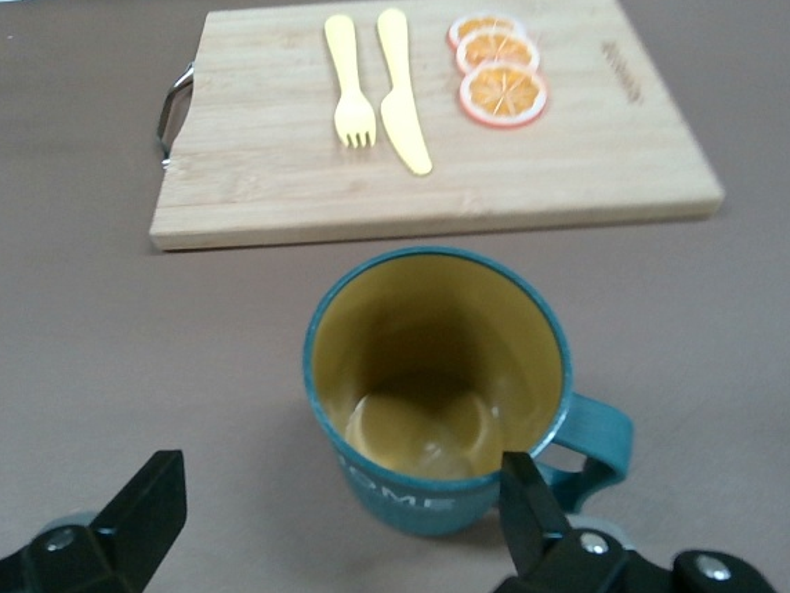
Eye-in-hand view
Scanning the photo from top to bottom, do you reach the cup before the handle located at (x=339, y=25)? no
With one ping from a sonar on the camera, would it pick up the echo off the cup before the one off the handle? yes
Would the handle need a longer hook than the cup to pull it in to the camera? yes
